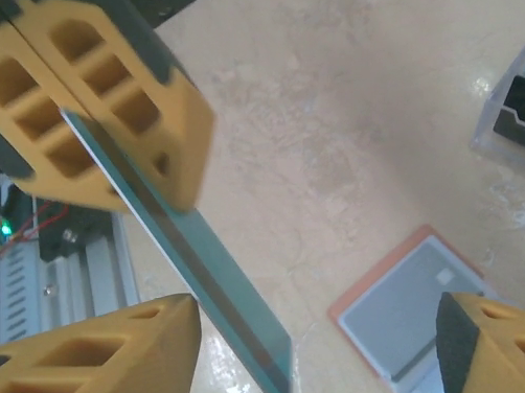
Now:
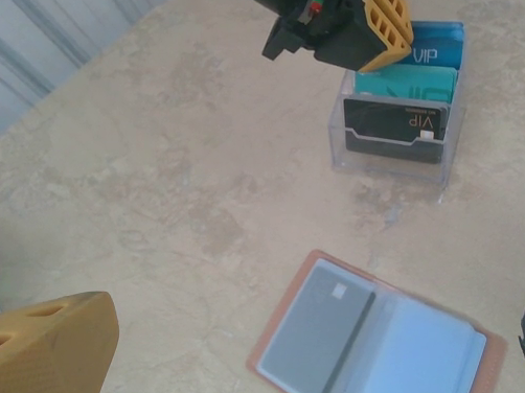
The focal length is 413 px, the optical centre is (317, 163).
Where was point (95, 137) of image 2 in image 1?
[227, 36]
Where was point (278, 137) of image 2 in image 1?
[417, 93]
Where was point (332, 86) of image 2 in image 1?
[493, 55]
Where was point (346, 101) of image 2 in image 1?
[517, 79]
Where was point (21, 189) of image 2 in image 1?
hidden
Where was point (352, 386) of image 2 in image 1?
[434, 377]
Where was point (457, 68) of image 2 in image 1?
out of view
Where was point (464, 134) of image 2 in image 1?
out of view
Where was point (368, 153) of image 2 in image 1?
[518, 142]
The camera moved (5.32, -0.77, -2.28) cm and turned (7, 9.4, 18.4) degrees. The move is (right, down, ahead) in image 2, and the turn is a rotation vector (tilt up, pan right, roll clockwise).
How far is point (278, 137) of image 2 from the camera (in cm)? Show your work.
Same point in image 1: (417, 93)
Lens distortion: small
With the camera's turn undone = (417, 93) rotated by (-7, -9.4, -18.4) degrees = (329, 128)
Shift in x = 329 - 278 = 51 px
Pixels from centre = 329 - 317 = 12 px
Depth = (focal length * move right - pixels from centre * move ahead) / shift = (413 * 5.32 - 12 * (-2.28)) / 51 = (2197.16 - (-27.36)) / 51 = 2224.52 / 51 = 43.6 cm
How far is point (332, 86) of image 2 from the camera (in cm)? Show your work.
Same point in image 1: (493, 55)
Lens distortion: small
With the camera's turn undone = (493, 55) rotated by (-7, -9.4, -18.4) degrees = (383, 75)
Shift in x = 383 - 332 = 51 px
Pixels from centre = 383 - 317 = 66 px
Depth = (focal length * move right - pixels from centre * move ahead) / shift = (413 * 5.32 - 66 * (-2.28)) / 51 = (2197.16 - (-150.48)) / 51 = 2347.64 / 51 = 46.0 cm
